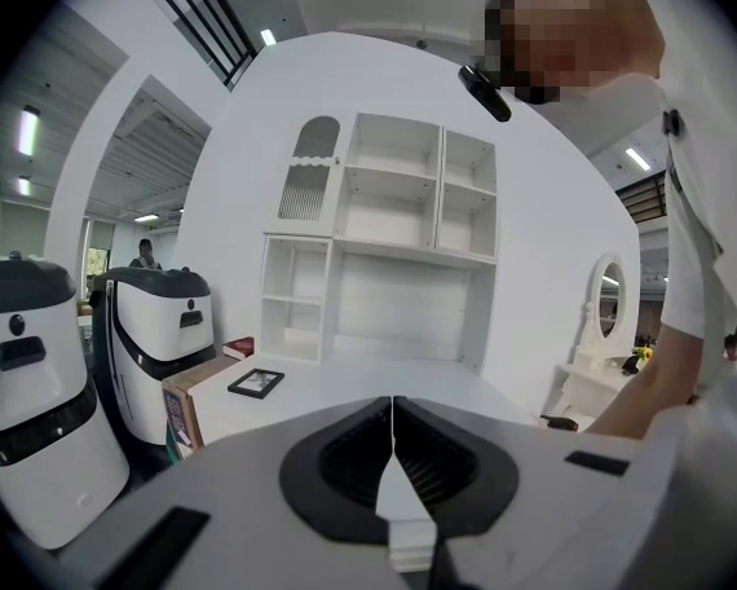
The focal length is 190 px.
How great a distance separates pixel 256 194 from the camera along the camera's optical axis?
42.51 inches

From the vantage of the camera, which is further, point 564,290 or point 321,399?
point 564,290

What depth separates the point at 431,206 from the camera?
78.7 centimetres

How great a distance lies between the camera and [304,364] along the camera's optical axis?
74.1 cm

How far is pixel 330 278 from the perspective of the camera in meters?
0.778

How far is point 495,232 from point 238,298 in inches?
56.47

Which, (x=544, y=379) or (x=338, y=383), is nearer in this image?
(x=338, y=383)

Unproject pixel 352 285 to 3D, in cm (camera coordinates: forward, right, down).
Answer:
(103.9, -8.7, -5.2)

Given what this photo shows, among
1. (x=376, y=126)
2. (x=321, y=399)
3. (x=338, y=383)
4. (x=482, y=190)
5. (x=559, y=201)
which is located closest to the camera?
(x=321, y=399)

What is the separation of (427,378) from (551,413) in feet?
4.038

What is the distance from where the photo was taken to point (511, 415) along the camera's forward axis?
432 mm

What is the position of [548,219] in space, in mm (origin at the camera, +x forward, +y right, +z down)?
(900, 1126, -500)

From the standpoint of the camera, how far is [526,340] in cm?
92.9

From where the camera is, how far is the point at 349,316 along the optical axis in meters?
1.039

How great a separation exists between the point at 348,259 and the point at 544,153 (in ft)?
5.206

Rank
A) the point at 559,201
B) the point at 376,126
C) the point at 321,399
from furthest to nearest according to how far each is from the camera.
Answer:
the point at 559,201, the point at 376,126, the point at 321,399

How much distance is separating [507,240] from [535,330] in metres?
0.578

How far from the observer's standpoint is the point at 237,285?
1.104m

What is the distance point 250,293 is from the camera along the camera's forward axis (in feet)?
3.609

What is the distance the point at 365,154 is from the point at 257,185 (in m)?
0.689

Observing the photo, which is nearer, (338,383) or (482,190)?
(338,383)

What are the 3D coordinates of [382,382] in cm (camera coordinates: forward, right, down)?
(66.1, 4.5, 31.5)

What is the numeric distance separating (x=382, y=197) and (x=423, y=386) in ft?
3.026
